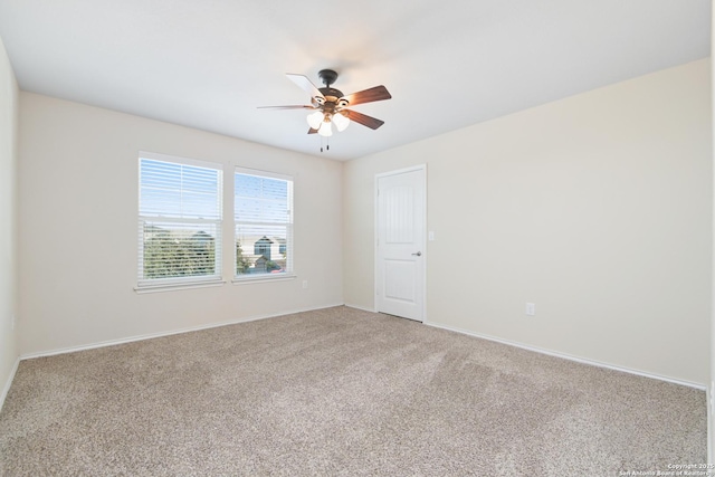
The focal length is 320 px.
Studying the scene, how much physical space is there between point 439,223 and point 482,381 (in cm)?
205

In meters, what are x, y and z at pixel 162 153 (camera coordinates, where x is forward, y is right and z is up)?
(3.71, -2.23, 0.97)

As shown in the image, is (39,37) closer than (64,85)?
Yes

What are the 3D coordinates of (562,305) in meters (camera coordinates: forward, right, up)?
(3.09, 1.96, -0.64)

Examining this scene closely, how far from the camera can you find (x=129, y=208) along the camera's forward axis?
3.50m

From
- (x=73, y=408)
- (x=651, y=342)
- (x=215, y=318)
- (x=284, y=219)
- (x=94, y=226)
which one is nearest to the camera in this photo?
(x=73, y=408)

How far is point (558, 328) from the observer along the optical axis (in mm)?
3117

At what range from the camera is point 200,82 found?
2.77m

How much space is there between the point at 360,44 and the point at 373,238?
3079 mm

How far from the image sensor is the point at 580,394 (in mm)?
2314

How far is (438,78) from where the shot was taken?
2719 mm

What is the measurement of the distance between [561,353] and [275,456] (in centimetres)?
276

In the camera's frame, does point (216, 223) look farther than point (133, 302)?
Yes

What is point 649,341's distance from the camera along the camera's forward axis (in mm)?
2629

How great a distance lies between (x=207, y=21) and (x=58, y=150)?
2.27 metres

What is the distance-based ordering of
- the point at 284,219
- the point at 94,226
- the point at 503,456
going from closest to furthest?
the point at 503,456 < the point at 94,226 < the point at 284,219

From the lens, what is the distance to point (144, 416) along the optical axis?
2.02 meters

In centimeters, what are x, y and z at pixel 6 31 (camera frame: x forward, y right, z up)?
(212, -231, 136)

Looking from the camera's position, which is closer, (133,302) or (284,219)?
(133,302)

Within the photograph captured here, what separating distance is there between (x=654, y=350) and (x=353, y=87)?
331 centimetres

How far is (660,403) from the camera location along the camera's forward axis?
86.0 inches

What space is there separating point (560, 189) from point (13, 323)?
5.00 meters

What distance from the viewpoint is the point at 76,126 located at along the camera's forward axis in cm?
321
